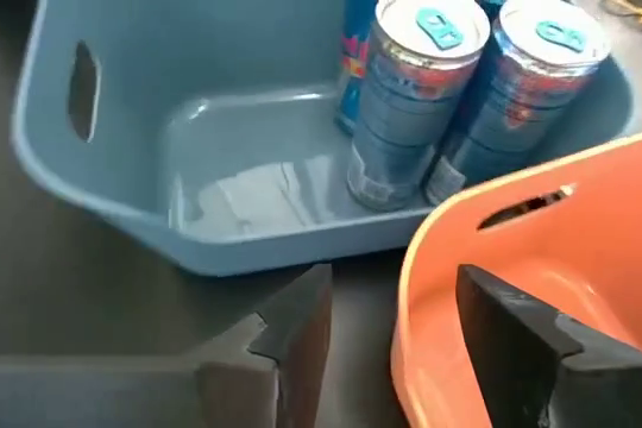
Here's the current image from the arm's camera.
Suppose the blue bin at (206, 162) gets bumped leftward in the photo. Does that move it toward the centre?
no
If you pull the blue bin at (206, 162) toward the centre of the photo, on which side of it are you, right or left?
right
